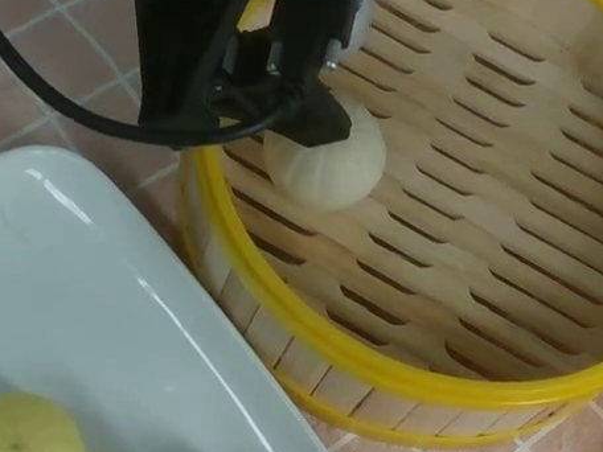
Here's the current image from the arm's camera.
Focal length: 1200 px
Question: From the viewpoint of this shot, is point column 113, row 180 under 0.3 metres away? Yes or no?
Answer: No

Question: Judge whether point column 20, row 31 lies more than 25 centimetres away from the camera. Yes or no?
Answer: Yes

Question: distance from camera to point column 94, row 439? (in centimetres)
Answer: Around 47.5 centimetres

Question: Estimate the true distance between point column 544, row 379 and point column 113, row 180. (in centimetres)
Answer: Around 20.8 centimetres

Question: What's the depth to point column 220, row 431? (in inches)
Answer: Around 19.2 inches

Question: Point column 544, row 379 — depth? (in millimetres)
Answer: Around 466 millimetres

